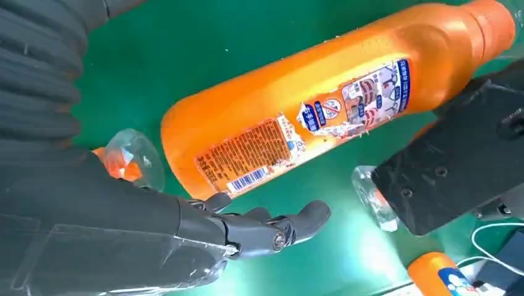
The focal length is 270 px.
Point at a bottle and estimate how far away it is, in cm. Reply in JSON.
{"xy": [249, 127], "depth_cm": 18.0}
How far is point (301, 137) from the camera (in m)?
0.188
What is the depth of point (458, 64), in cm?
17.8
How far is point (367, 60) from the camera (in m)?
0.181
